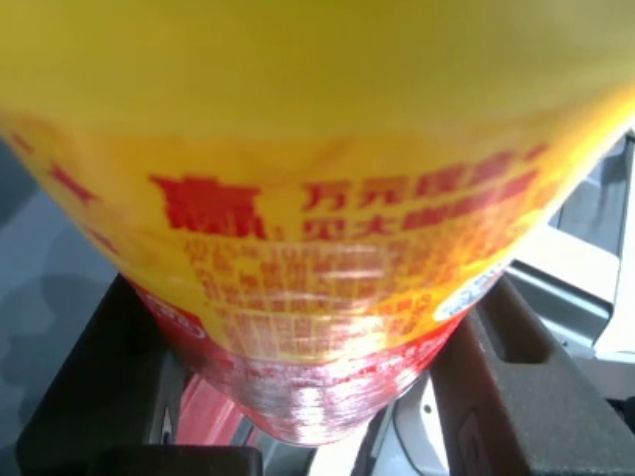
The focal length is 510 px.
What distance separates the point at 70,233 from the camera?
0.928ft

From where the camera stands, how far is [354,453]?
37.7cm

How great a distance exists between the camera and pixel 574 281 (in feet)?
1.543

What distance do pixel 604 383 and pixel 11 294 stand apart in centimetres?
41.9

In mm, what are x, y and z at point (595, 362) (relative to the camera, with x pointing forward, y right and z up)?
(425, 213, -97)

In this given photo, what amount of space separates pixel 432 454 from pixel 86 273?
273 mm

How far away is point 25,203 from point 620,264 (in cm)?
48.8

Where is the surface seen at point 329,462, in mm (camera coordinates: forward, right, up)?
(365, 8, -158)

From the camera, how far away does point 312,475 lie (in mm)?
357

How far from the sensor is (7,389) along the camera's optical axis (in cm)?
23.0

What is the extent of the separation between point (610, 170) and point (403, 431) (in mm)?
345

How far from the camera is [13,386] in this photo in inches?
9.12

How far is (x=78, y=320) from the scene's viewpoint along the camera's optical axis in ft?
0.841

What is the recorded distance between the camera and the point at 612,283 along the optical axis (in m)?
0.478

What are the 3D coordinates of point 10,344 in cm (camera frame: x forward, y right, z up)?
(24.1, -15.3, -5.3)

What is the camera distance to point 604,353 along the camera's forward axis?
454 millimetres
